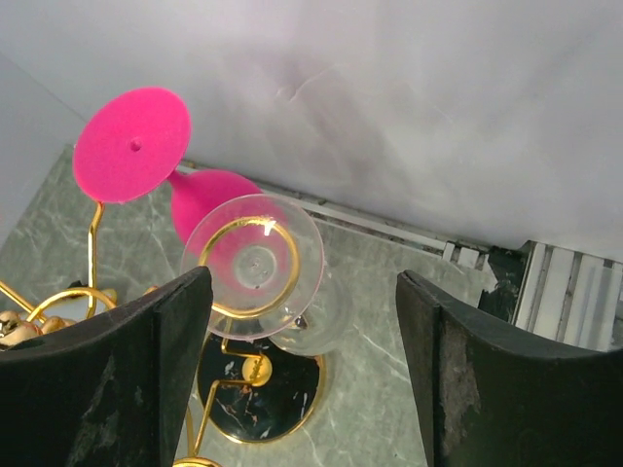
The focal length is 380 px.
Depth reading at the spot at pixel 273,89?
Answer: 35.0 cm
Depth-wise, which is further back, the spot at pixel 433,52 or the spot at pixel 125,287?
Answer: the spot at pixel 125,287
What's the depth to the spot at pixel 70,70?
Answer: 48.4 cm
